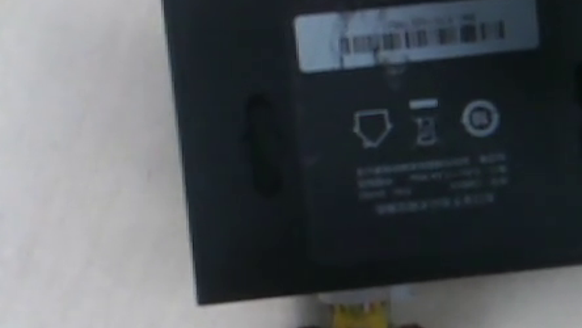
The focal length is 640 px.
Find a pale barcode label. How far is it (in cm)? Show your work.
Position in the image: (416, 33)
Opposite edges: (296, 45), (538, 22)
Apparent span = √((538 - 296)² + (45 - 22)²) = 243 px
Real span ≈ 3.6 cm
Distance = focal length × real span / apparent span = 640 × 3.6 / 243 = 9.5 cm
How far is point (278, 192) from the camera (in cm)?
9.8
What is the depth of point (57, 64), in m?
0.127
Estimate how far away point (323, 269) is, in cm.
9.9
